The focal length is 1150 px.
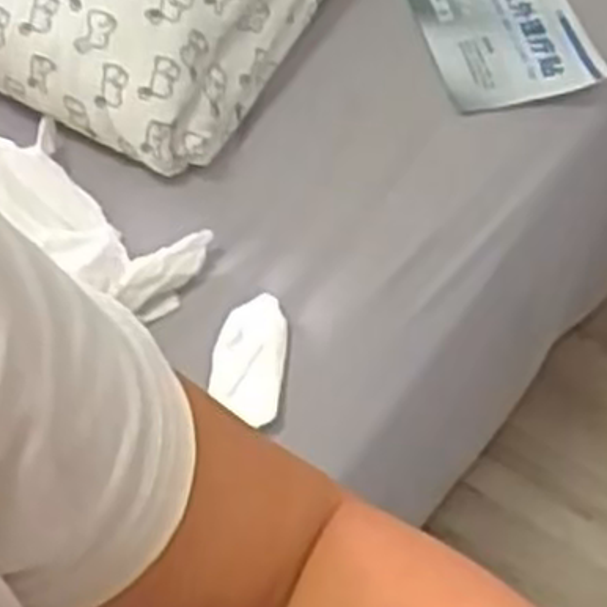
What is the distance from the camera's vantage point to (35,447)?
9.51 inches

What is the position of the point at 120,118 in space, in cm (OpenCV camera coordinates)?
(-12.7, -12.9, 79.4)

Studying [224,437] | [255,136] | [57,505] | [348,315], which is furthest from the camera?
[255,136]

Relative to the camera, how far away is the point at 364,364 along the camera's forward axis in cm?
78.0

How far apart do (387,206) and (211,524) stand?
1.770 ft

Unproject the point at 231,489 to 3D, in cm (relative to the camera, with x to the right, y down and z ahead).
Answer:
(-2.0, 5.1, 31.6)

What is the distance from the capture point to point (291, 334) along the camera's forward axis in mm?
773

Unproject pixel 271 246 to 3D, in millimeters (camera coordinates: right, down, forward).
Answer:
(-23, -40, 807)

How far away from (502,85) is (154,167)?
28.8 centimetres

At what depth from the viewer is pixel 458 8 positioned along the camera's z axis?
946 millimetres

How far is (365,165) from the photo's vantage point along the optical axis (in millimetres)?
848

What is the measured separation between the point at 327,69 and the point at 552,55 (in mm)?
177

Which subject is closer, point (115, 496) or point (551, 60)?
point (115, 496)

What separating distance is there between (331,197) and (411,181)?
6.1 cm

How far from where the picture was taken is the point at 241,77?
2.736ft

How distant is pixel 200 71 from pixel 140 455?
0.562 meters

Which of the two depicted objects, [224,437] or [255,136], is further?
[255,136]

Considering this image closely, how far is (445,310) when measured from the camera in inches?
31.52

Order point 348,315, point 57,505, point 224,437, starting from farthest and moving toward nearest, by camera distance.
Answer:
point 348,315, point 224,437, point 57,505

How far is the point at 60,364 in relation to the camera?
25.2cm

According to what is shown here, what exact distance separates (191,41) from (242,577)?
0.548 meters

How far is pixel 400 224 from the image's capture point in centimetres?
81.2

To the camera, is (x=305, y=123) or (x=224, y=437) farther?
(x=305, y=123)
